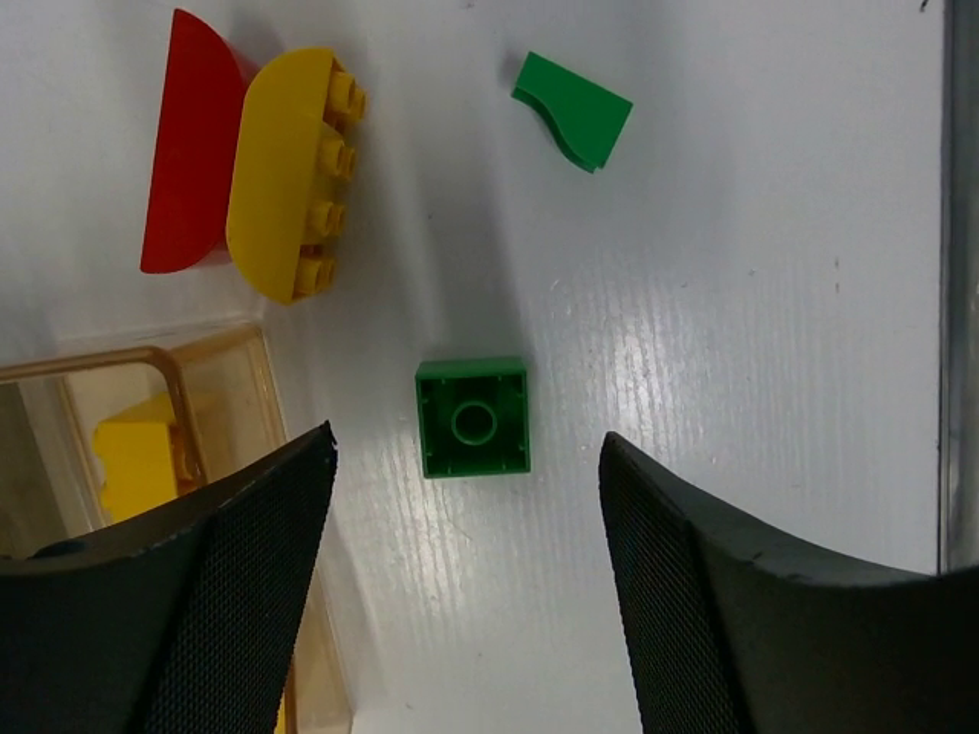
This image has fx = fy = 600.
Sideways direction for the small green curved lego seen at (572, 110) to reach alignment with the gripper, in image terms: left.
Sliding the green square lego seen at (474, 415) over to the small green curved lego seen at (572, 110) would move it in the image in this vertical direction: up.
